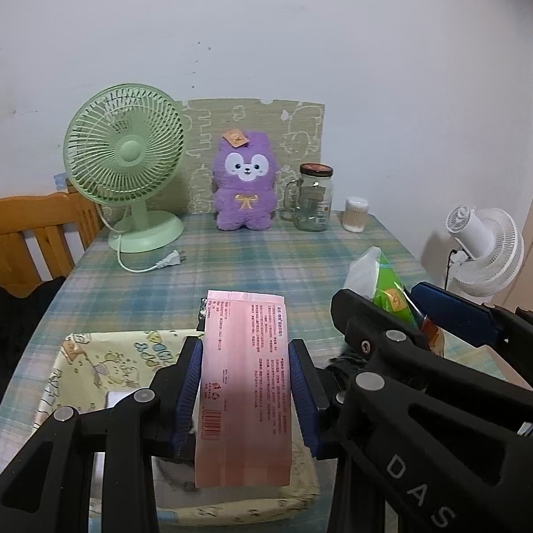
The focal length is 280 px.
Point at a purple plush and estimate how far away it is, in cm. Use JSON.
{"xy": [245, 200], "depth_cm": 55.2}
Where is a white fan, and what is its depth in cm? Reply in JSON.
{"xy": [471, 268], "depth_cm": 59.9}
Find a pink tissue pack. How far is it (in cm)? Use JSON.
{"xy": [245, 405], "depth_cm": 10.3}
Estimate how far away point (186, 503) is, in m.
0.17
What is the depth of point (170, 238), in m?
0.56
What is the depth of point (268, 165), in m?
0.55
